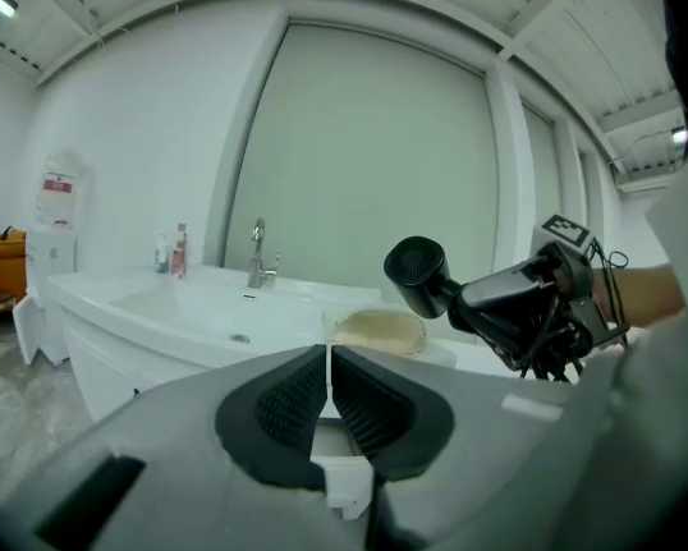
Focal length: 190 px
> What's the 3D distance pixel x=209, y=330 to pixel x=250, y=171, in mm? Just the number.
736
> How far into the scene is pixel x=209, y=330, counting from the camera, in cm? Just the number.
53.2
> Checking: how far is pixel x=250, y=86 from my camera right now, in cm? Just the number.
62.9
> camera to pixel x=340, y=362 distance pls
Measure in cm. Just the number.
9.7
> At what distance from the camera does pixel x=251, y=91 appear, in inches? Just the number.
25.9
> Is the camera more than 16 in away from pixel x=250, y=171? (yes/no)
yes
